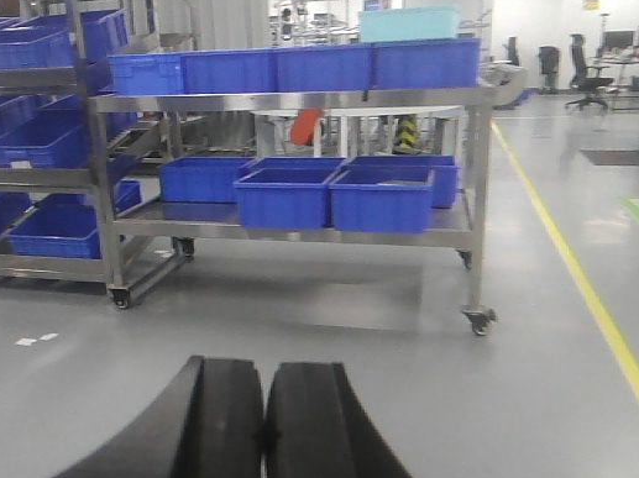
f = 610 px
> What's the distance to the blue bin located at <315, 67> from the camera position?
207.7 cm
